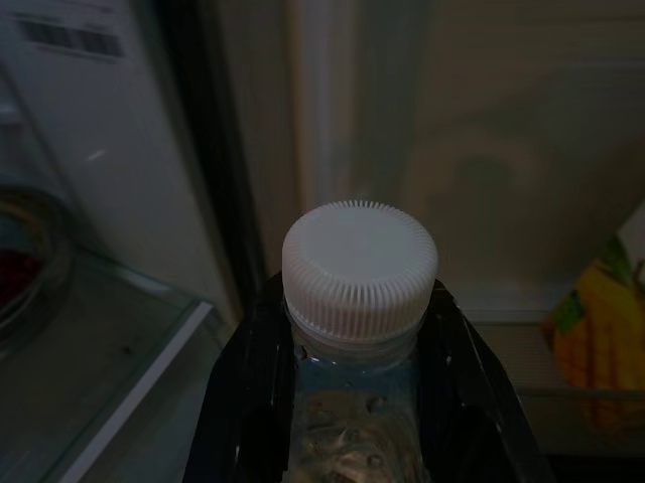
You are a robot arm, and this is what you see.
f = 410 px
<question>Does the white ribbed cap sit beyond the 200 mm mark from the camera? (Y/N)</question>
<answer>N.</answer>
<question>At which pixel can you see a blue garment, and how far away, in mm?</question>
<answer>No blue garment in view, so I can't say.</answer>
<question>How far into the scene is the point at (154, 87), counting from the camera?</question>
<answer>247 mm from the camera.</answer>
